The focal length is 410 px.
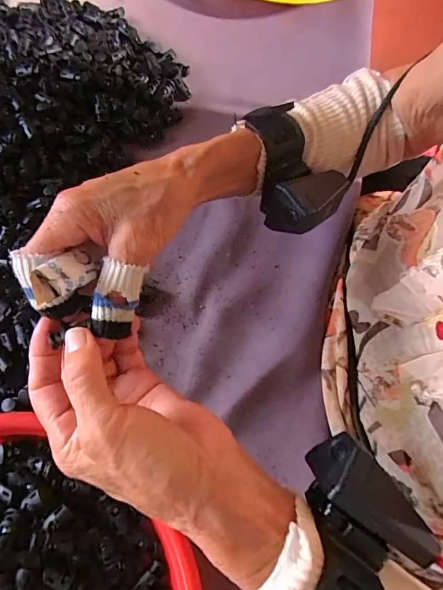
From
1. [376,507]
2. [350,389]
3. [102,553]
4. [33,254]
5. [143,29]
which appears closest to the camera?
[33,254]

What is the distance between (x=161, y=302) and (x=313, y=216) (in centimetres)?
15.6

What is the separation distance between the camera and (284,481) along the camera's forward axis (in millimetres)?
350

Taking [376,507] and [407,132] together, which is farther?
[407,132]

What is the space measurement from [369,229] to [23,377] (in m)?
0.316

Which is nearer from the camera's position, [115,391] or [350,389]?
[115,391]

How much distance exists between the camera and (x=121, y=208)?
0.694 feet

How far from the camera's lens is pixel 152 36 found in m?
0.419

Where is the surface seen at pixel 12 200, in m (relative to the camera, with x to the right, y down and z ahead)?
(-0.190, -0.086, 0.336)

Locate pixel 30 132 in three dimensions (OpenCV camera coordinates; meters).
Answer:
(-0.175, -0.149, 0.332)

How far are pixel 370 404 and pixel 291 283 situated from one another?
0.111m

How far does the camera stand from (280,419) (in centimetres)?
36.1

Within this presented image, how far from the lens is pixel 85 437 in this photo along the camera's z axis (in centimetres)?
19.2

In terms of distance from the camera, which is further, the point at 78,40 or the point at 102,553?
the point at 78,40

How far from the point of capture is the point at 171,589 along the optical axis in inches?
12.34

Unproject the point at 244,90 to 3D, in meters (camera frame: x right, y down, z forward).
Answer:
(0.023, -0.232, 0.434)

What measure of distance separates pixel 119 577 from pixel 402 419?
221 mm

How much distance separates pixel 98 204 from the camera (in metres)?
0.208

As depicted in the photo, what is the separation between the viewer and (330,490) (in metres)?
0.231

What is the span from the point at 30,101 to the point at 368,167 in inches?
12.18

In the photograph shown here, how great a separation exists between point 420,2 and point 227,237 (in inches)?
71.16

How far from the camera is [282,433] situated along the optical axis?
359 mm

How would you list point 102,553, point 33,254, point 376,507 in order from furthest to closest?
point 102,553
point 376,507
point 33,254
